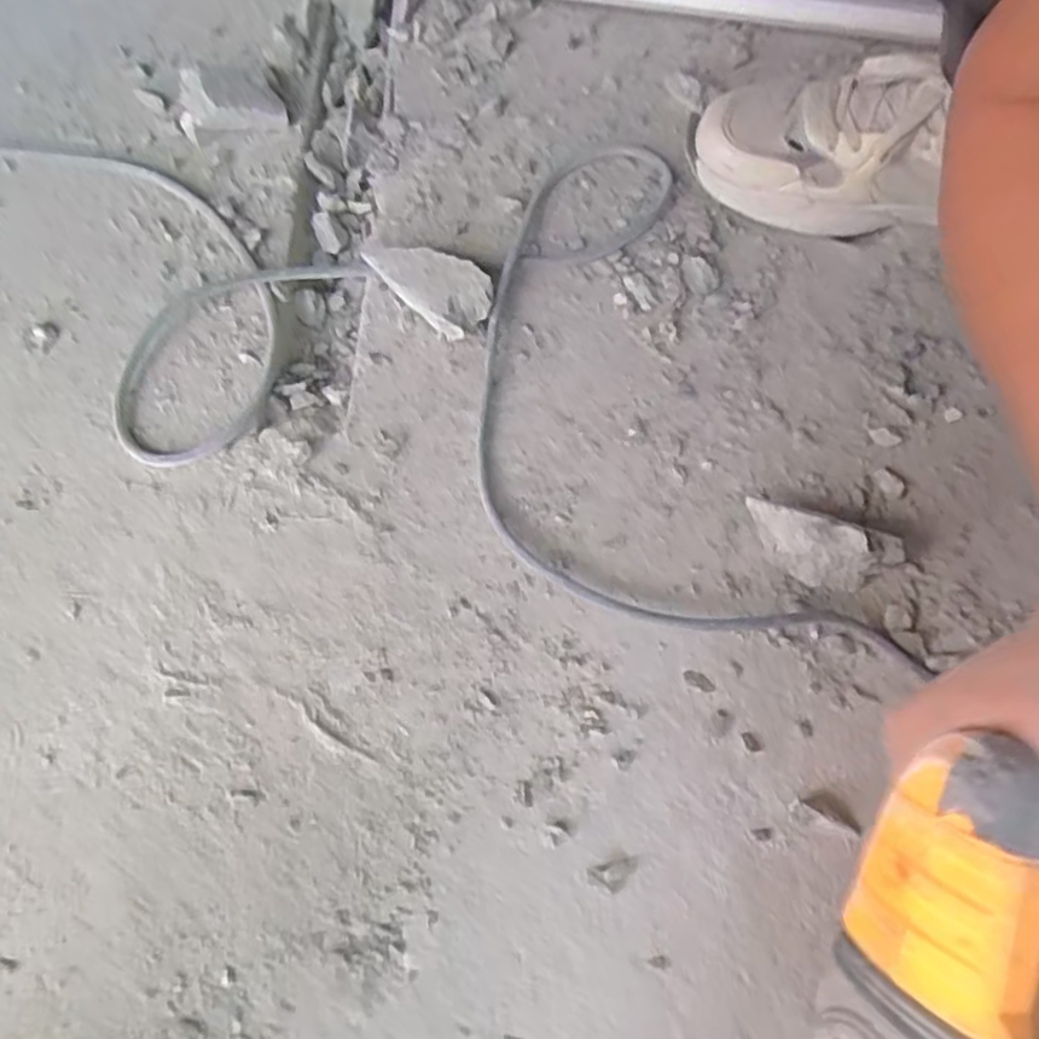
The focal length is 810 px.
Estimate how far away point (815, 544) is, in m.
0.449
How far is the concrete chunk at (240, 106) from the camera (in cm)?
58.4
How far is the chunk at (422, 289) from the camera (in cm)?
53.5
